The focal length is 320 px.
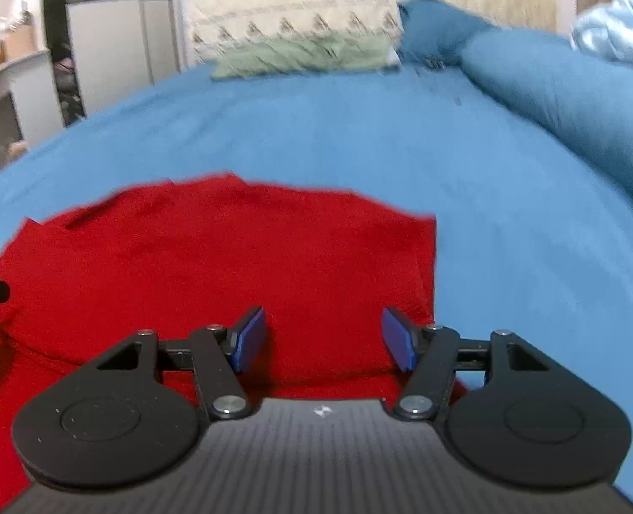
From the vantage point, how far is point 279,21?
1074 mm

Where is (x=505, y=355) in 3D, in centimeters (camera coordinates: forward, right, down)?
(7.4, 5.3, 2.8)

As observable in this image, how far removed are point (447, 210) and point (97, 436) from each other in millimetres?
278

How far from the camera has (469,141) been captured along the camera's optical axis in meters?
0.40

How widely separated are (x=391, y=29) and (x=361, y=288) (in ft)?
4.31

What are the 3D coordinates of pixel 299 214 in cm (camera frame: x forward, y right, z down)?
(21.0, -1.1, -2.8)

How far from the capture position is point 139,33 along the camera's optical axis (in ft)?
3.45

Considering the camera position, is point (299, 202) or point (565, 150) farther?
point (565, 150)

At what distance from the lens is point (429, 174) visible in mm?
319

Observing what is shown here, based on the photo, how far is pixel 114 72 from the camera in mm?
994

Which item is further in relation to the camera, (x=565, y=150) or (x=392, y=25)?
(x=392, y=25)

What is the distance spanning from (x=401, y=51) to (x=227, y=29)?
0.79m

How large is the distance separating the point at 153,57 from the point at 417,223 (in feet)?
5.53

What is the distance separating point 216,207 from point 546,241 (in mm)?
265

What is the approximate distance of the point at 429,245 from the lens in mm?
194

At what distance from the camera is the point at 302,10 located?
3.394 ft

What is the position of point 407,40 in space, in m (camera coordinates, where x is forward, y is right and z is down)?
(0.970, 0.350, -0.836)

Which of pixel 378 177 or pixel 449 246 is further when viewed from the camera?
pixel 378 177

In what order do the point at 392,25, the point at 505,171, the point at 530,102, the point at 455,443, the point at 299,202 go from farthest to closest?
the point at 392,25, the point at 530,102, the point at 505,171, the point at 299,202, the point at 455,443

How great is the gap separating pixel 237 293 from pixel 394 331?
0.09 m

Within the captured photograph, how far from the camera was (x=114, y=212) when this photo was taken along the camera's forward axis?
22.1cm

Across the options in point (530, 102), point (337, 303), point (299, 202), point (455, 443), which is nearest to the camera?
point (455, 443)

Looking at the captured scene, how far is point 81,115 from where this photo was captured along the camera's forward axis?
879 mm
